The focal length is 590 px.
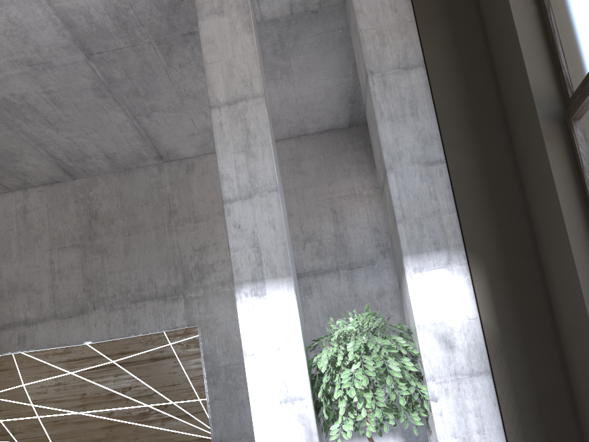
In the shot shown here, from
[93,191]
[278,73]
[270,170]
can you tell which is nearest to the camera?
[270,170]

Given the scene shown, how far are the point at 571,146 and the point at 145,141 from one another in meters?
5.27

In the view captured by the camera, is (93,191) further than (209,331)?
Yes

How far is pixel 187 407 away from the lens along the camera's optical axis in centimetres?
703

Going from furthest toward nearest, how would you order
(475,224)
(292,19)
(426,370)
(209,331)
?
(209,331), (292,19), (475,224), (426,370)

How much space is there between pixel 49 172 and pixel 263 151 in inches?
184

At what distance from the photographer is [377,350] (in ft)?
12.2

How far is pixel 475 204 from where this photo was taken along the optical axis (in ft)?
13.1

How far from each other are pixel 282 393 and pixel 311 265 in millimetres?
3808

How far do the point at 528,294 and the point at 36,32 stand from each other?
15.1 feet

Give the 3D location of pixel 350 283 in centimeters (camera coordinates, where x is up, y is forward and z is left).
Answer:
(-78, 737, -70)

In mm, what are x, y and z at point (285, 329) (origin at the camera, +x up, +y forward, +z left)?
(-719, 3861, 60)

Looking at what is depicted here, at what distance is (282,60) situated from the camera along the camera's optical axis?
21.1ft

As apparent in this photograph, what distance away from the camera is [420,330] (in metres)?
3.78

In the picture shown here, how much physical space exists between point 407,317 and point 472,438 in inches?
37.7

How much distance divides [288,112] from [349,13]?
8.50ft

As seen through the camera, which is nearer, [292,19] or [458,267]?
[458,267]

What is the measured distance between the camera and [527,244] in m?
3.89

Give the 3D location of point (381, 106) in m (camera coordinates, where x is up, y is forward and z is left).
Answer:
(0.79, 4.29, -0.61)

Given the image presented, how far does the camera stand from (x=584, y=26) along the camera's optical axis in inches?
133

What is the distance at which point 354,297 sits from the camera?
7307 mm

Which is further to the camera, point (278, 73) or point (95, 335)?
point (95, 335)

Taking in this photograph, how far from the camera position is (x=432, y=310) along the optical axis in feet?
12.5
